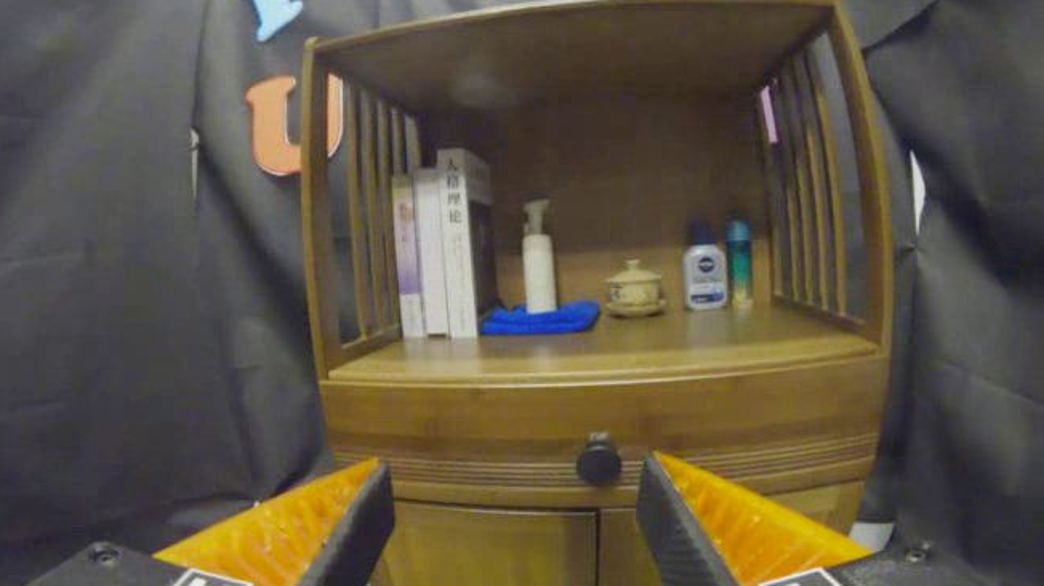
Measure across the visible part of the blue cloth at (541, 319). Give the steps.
Real size ≈ 18.3 cm
Edges: (480, 324), (597, 315)
Size in pixels = √((597 − 480)² + (324 − 315)²) = 117 px
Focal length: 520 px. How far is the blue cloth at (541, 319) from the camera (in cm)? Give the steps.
Distance = focal length × real size / size in pixels = 520 × 18.3 / 117 = 81.3 cm
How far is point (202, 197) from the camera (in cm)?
128.1
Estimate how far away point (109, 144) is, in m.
1.00
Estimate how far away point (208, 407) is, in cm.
122.4
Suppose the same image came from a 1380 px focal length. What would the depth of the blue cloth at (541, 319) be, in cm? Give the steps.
Distance = focal length × real size / size in pixels = 1380 × 18.3 / 117 = 215.8 cm
